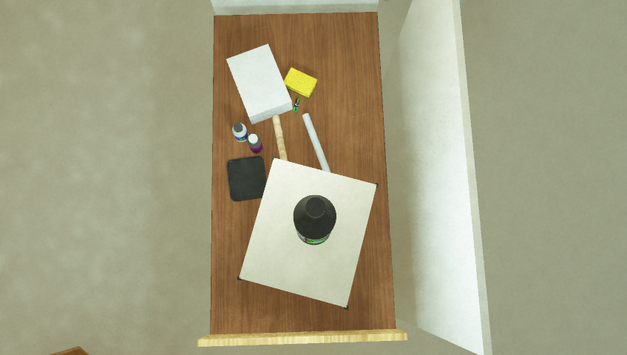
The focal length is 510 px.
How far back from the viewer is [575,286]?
2524 millimetres

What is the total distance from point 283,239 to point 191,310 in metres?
1.615

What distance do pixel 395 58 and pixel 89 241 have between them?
1.745 meters

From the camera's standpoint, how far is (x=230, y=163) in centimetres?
174.8

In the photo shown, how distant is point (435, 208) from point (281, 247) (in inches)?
26.96

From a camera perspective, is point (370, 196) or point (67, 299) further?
point (67, 299)

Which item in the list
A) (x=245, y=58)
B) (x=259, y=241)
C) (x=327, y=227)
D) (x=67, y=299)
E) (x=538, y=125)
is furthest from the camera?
(x=538, y=125)

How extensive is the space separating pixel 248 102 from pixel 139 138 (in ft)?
3.876

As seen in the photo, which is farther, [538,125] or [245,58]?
[538,125]

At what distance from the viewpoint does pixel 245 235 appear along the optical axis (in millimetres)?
1703

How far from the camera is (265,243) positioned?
1.056 m

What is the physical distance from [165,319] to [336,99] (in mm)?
1436

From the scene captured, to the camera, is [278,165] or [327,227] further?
[278,165]

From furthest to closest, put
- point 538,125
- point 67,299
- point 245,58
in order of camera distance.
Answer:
point 538,125 → point 67,299 → point 245,58

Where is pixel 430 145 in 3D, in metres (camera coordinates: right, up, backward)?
(0.373, 0.102, -1.607)

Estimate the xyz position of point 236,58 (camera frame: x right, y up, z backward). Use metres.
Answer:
(-0.263, 0.407, -1.735)

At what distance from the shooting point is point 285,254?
1.052 meters

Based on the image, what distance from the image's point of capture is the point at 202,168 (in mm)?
2628

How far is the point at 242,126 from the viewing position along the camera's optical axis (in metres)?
1.688

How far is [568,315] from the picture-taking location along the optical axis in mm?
2496

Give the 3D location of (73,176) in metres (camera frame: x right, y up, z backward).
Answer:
(-1.241, 0.006, -2.615)

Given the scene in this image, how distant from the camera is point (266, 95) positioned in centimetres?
171.0

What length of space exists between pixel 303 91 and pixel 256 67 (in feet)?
0.597
